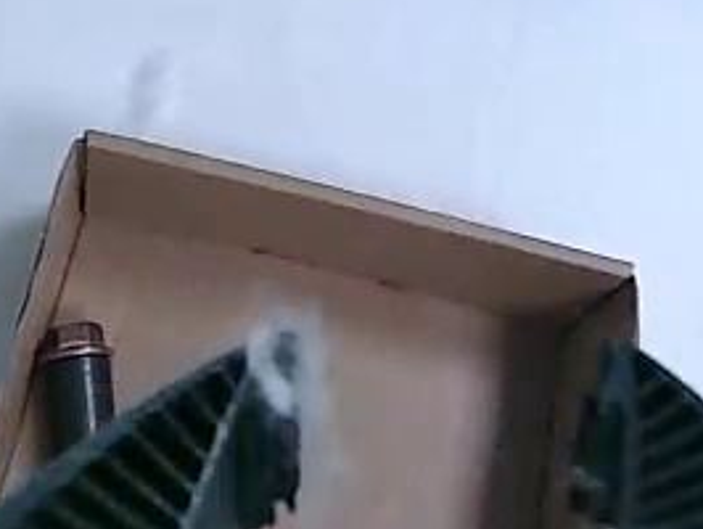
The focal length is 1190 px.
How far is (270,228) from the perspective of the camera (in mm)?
327

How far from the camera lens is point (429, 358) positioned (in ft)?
1.128

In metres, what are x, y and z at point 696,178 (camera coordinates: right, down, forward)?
(0.113, -0.028, 0.386)

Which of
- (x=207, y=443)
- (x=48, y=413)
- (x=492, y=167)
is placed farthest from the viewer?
(x=492, y=167)

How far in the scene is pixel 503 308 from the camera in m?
0.350

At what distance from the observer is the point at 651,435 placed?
0.365 ft

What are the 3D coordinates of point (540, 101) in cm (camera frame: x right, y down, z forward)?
(6.1, -5.2, 38.0)

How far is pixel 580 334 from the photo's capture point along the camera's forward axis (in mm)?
343

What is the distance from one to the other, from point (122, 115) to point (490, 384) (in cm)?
13.3

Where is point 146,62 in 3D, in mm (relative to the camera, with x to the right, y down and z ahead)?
(-61, -61, 354)

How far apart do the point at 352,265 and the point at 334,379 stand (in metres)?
0.032

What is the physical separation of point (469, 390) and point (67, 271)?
0.385ft

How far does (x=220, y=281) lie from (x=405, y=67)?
0.305 ft

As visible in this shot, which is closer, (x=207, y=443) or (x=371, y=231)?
(x=207, y=443)

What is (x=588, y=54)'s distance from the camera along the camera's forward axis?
0.389m

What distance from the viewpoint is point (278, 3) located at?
0.368 metres

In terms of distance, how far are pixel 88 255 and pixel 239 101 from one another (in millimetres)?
66

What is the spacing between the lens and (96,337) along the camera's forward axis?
0.317 meters

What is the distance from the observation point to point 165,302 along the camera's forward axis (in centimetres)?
33.2

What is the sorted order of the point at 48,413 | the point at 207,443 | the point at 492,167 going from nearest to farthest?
the point at 207,443 → the point at 48,413 → the point at 492,167

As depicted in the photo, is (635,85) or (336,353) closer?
(336,353)

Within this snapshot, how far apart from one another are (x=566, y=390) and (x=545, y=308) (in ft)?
0.078
